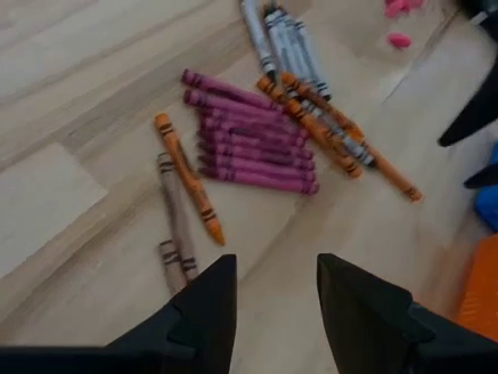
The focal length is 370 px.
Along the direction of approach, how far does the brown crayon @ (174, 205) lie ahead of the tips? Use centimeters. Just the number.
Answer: 11.6
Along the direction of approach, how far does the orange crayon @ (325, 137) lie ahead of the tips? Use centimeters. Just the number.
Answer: 20.0
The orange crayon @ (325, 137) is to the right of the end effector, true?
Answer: yep
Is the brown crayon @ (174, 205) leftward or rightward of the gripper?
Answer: left
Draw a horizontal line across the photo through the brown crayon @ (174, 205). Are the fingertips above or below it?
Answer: below
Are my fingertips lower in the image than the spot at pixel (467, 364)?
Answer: nope
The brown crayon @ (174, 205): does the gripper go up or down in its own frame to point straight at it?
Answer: down
